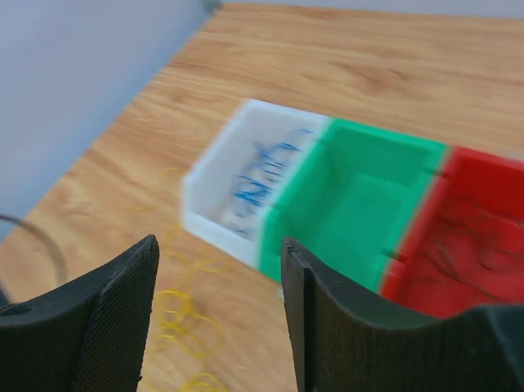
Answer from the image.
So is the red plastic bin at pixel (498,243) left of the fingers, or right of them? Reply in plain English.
The red plastic bin at pixel (498,243) lies to the gripper's right.
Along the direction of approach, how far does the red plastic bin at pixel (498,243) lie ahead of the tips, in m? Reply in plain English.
Measured along the approach axis, the fingertips are short of the red plastic bin at pixel (498,243) by 0.106 meters.
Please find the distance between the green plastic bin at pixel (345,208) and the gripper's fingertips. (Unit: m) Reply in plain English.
The green plastic bin at pixel (345,208) is located 0.301 meters from the end effector's fingertips.
